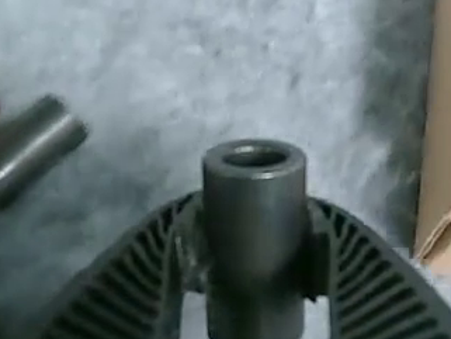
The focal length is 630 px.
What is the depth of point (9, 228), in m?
0.178
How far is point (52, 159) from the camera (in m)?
0.186
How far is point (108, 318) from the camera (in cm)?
9.0
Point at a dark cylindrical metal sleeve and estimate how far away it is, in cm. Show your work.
Location: (253, 177)
Endpoints: (208, 250), (304, 246)
Span in the image = √((304 − 208)² + (250 − 246)²) = 96 px
True span ≈ 1.7 cm
Distance = focal length × true span / span in the image = 630 × 1.7 / 96 = 11.2 cm
